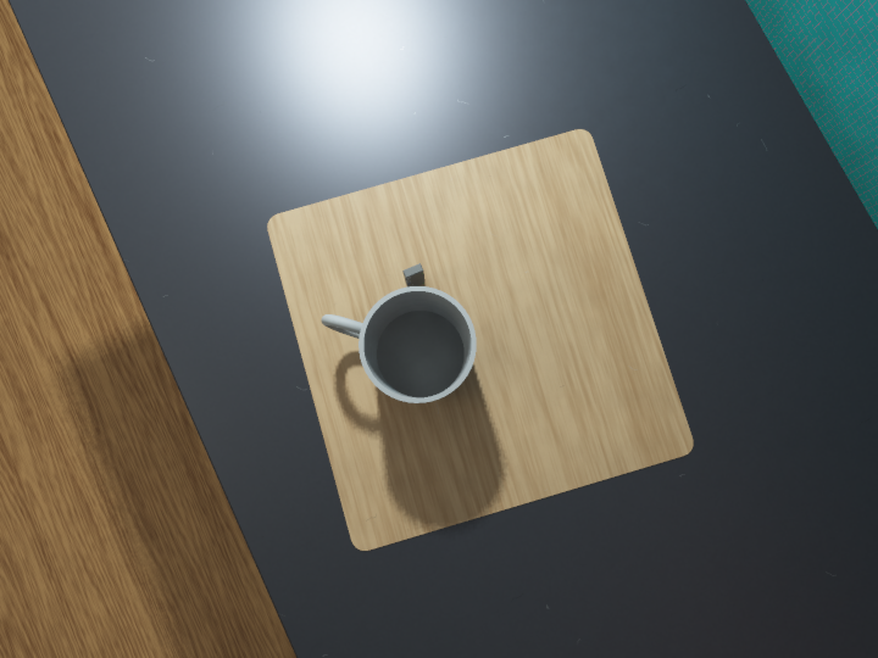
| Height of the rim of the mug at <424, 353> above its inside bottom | 9.0cm |
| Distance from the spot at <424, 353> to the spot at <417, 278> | 7.5cm |
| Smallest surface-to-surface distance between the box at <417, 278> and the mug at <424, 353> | 1.6cm |
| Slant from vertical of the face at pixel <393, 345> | 90° |
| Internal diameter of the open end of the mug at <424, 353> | 9.0cm |
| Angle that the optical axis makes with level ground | 83° |
